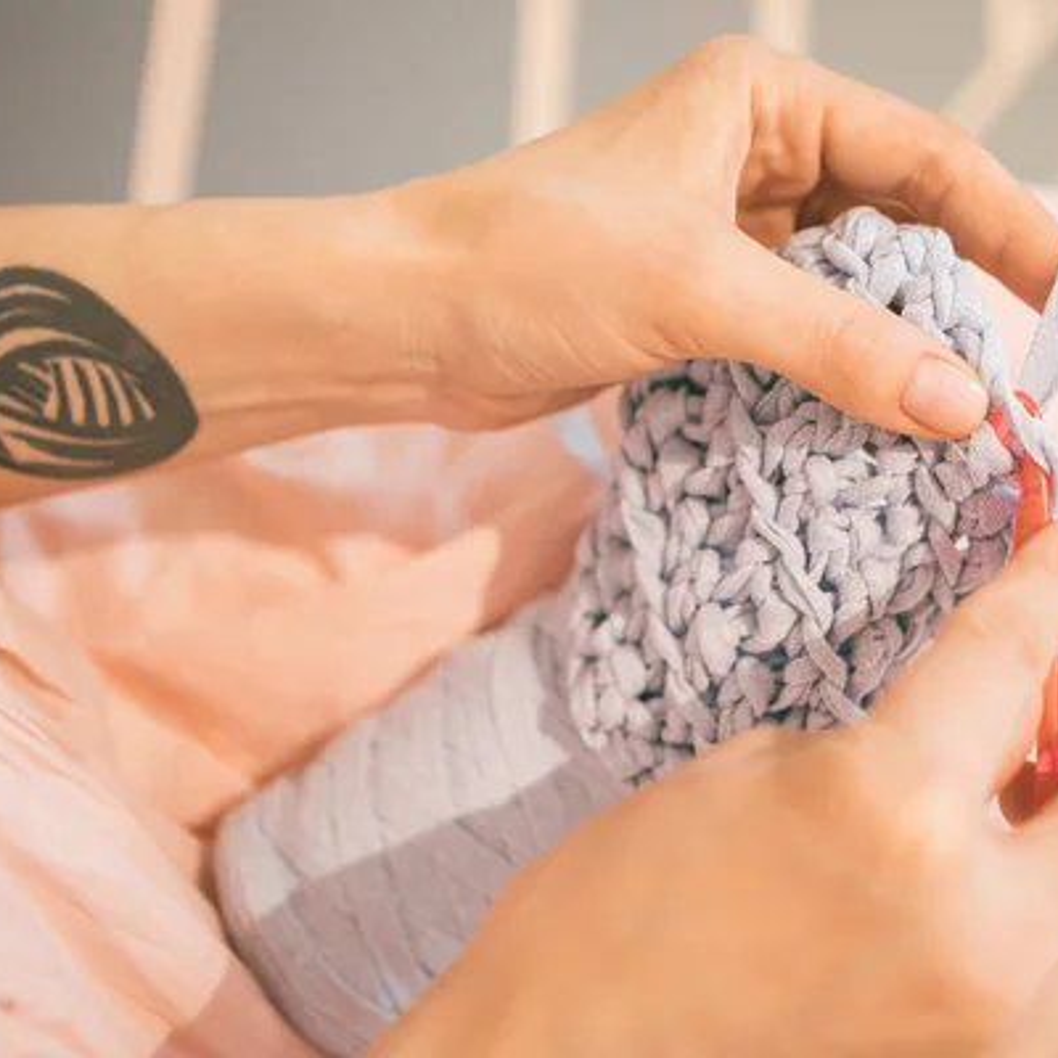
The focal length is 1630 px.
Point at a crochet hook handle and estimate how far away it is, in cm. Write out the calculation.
Location: (1022, 532)
Opposite edges: (1022, 395), (1054, 792)
Apparent size = √((1054 − 1022)² + (792 − 395)²) = 398 px
Actual size ≈ 8.1 cm
Distance = focal length × actual size ÷ apparent size = 1630 × 8.1 ÷ 398 = 33.2 cm
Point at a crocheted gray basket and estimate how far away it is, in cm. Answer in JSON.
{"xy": [797, 522], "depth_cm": 35.3}
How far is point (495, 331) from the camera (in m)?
0.401
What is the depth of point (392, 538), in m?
0.464
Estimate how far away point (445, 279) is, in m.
0.400
